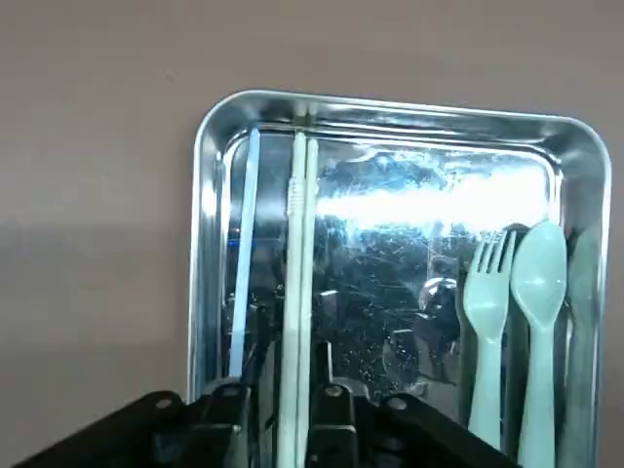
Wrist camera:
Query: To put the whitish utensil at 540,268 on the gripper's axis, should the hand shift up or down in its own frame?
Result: Go up.
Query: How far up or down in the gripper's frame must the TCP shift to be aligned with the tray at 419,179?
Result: The gripper should go 8 cm up.
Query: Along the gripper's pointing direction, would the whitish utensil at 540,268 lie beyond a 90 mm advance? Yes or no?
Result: No.
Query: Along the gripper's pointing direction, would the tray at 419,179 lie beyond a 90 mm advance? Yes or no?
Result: No.
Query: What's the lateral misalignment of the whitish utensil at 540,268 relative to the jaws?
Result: About 12 cm to the right.
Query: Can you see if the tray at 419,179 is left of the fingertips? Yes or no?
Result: No.
